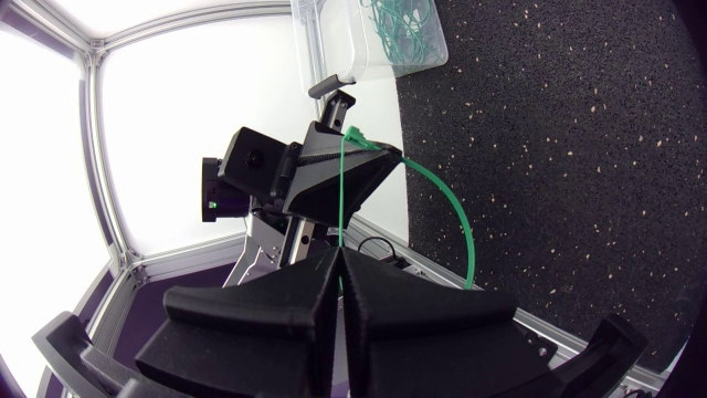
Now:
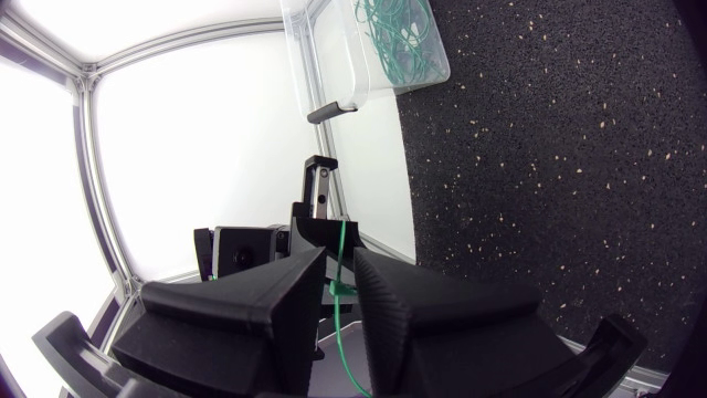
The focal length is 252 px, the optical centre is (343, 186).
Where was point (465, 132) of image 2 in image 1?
[460, 113]
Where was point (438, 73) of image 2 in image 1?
[436, 57]
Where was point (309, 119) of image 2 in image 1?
[310, 94]
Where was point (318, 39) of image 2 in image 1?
[324, 24]
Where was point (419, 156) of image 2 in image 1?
[415, 137]
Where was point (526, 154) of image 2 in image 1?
[518, 135]
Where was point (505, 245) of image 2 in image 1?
[496, 227]
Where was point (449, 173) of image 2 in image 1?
[443, 153]
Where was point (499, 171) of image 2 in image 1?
[492, 152]
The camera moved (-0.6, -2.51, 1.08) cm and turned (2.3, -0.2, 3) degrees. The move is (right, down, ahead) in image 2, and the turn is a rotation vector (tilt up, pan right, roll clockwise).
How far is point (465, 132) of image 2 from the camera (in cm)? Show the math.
In image 1: (460, 113)
Lens distortion: too large to triangulate
Estimated depth ≈ 32.0 cm
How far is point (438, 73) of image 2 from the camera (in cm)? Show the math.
In image 1: (436, 57)
Lens distortion: too large to triangulate
Estimated depth ≈ 29.9 cm
